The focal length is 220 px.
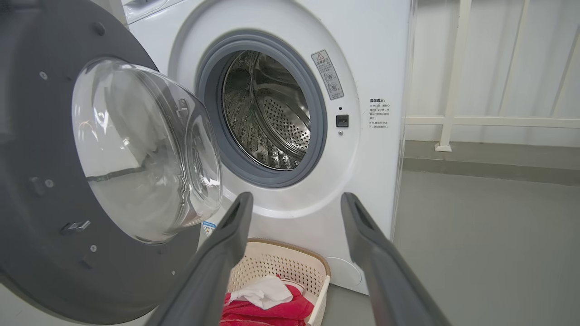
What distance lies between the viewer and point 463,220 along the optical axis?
802 millimetres

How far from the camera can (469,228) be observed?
30.01 inches

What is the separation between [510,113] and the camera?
1006mm

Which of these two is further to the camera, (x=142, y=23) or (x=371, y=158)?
(x=142, y=23)

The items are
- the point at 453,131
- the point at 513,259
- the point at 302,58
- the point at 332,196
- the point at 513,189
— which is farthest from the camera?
the point at 453,131

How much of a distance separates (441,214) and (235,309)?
809 mm

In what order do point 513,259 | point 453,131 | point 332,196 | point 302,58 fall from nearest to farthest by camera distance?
point 302,58 → point 332,196 → point 513,259 → point 453,131

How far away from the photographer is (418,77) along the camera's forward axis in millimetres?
1110

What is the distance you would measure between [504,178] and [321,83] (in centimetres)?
111.8

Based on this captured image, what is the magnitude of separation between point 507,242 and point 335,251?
23.61 inches

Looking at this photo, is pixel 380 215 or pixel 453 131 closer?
pixel 380 215

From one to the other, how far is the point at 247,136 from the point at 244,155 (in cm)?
19.1

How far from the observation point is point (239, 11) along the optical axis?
0.39 metres

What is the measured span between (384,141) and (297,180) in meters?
0.21

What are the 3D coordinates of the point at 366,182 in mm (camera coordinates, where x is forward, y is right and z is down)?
(420, 146, 2)

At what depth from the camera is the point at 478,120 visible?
3.438ft

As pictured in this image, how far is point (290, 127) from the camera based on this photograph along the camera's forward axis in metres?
0.86

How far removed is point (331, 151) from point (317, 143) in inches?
1.20

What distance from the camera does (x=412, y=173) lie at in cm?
115.4

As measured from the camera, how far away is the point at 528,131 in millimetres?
1054

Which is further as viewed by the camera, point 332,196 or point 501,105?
point 501,105

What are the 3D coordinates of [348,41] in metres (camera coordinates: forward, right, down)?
(0.327, 0.088, -0.209)

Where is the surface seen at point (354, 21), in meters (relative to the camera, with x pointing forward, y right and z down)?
(0.312, 0.093, -0.230)
